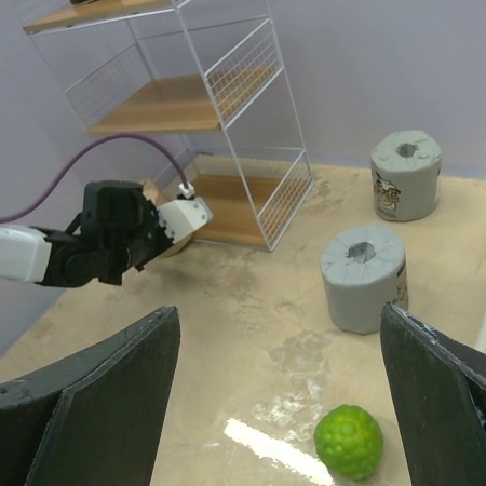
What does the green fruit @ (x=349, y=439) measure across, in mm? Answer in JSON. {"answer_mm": 69}
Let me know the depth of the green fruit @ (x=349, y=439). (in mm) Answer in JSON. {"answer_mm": 433}
